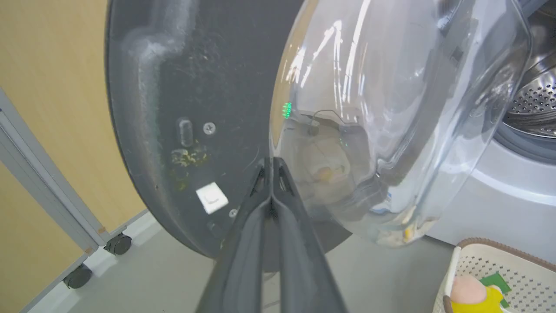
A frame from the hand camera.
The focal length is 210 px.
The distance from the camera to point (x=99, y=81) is 0.57 m.
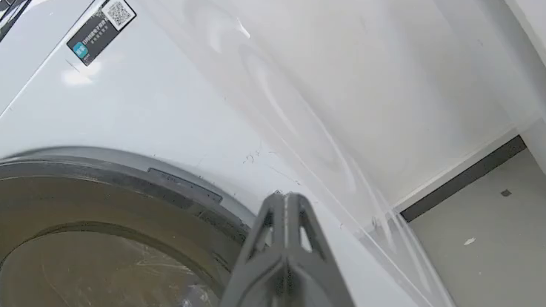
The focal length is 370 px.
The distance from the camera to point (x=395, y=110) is 0.84 m.
